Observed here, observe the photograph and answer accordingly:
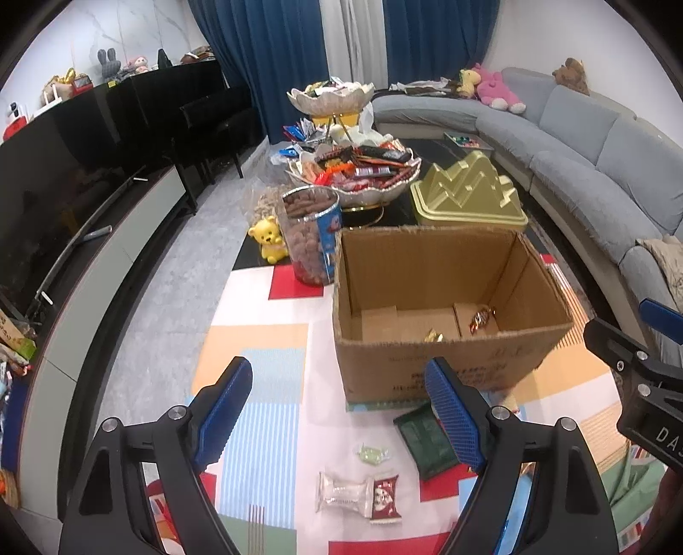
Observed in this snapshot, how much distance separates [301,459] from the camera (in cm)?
27.2

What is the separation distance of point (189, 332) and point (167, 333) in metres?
0.126

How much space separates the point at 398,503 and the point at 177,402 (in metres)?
0.838

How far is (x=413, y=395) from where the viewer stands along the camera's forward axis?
286 mm

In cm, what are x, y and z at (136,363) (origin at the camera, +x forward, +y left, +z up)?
(85.4, 87.2, -31.5)

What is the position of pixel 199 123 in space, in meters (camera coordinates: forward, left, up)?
(1.250, 0.888, 1.063)

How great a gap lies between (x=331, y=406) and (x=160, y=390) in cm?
83.7

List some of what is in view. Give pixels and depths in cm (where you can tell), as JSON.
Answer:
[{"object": "dark TV cabinet", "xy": [106, 245]}, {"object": "gold candy", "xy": [431, 335]}, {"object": "grey sofa", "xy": [598, 162]}, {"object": "dark green packet", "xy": [422, 439], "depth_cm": 26.4}, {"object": "open cardboard box", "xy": [466, 351], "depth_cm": 20.0}, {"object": "clear snack jar", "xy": [311, 238]}]

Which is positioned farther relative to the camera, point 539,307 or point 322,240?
point 322,240

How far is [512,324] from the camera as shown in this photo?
1.005 ft

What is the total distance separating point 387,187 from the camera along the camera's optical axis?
48.2cm

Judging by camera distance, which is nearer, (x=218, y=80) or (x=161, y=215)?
(x=161, y=215)

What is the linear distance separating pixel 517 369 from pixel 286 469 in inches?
11.68

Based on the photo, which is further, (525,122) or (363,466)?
(525,122)

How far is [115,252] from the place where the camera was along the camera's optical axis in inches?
34.58

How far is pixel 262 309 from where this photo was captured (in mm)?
433

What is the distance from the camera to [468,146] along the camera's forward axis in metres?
1.381

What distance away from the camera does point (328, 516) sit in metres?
0.220
